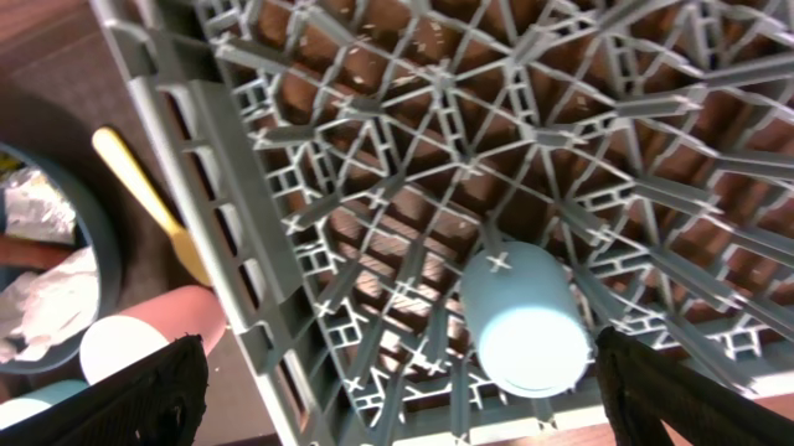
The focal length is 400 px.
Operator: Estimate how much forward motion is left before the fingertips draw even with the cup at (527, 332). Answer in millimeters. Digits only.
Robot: 94
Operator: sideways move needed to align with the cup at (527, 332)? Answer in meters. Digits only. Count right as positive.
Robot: 0.069
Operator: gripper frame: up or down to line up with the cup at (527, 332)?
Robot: down
